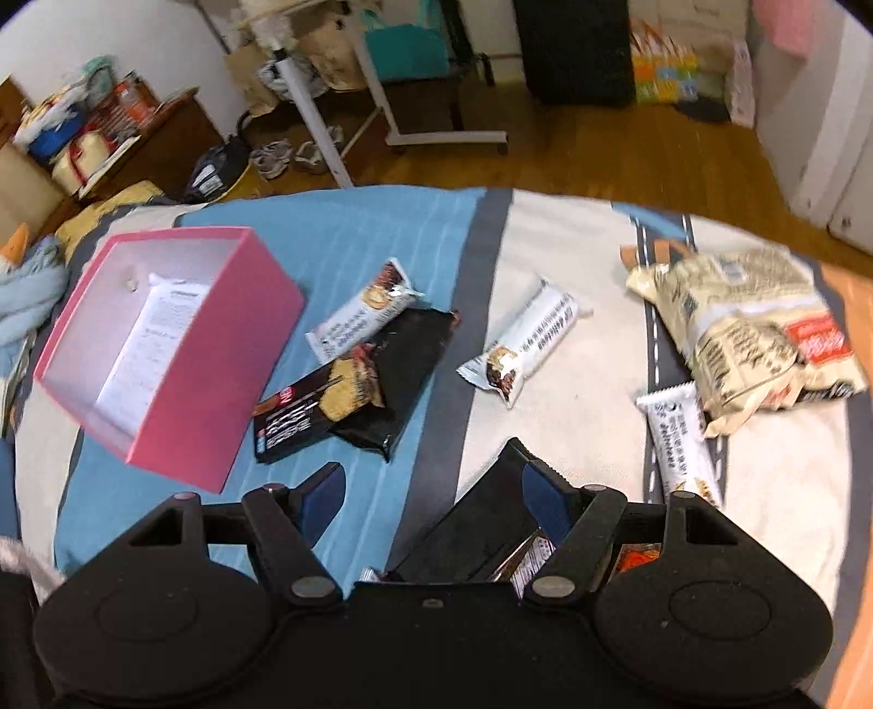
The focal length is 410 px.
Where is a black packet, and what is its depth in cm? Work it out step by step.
Position in the image: (410, 346)
Edges: (356, 447), (426, 308)
Size in pixels = √((426 - 356)² + (447 - 308)²) = 156 px
Real size ≈ 12.0 cm
Depth = focal length · real size / size in pixels = 410 · 12.0 / 156 = 31.5 cm
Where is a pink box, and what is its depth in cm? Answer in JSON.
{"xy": [189, 437], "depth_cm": 26.8}
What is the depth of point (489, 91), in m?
1.24
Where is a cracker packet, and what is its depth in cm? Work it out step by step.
Position in the image: (510, 360)
Edges: (483, 389), (566, 291)
Size in pixels = √((566 - 483)² + (389 - 291)²) = 128 px
Real size ≈ 9.2 cm
Depth = focal length · real size / size in pixels = 410 · 9.2 / 128 = 29.5 cm
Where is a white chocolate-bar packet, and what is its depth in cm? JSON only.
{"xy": [674, 412], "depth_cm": 22.0}
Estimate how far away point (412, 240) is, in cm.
36.9
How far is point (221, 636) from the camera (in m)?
0.04
